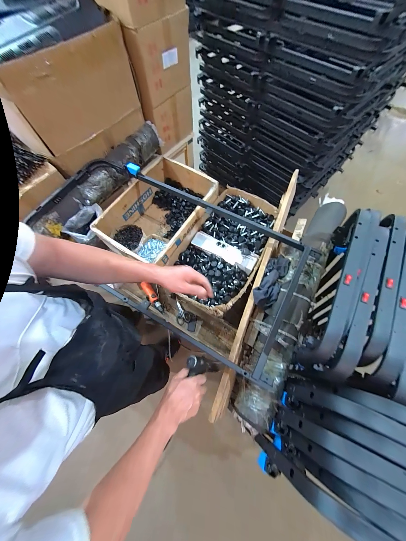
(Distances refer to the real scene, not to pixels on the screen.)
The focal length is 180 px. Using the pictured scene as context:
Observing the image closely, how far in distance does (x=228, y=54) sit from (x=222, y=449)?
2428mm

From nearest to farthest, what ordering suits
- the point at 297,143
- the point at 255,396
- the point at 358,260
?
the point at 358,260, the point at 255,396, the point at 297,143

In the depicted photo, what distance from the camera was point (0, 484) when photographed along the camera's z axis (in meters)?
0.16

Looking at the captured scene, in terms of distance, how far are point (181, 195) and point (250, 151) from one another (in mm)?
903

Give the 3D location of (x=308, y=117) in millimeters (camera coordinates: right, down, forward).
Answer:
(560, -809, 928)

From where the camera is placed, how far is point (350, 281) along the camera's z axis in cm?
41.9

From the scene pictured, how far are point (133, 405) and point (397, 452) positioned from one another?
1.25m

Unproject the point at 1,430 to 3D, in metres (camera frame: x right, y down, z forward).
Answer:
(-0.200, 0.159, 0.174)

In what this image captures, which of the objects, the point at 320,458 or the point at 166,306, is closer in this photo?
the point at 320,458

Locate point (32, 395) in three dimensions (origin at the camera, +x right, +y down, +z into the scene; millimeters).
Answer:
(-204, 150, 209)

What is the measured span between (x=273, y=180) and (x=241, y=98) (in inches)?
21.65

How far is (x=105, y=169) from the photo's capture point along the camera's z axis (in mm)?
842

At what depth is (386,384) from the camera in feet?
1.27

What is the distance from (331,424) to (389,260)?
0.42m

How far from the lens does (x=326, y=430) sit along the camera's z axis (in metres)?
0.35

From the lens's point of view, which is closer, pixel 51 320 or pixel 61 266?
pixel 51 320

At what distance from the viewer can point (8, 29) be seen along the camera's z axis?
613mm

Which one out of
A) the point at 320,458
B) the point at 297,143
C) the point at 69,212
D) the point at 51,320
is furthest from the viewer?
the point at 297,143

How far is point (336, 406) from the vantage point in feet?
1.17

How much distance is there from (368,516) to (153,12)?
1.58m

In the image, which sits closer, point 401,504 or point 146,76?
point 401,504

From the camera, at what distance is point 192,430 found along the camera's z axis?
1.21 m

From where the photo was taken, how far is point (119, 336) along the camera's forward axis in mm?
451
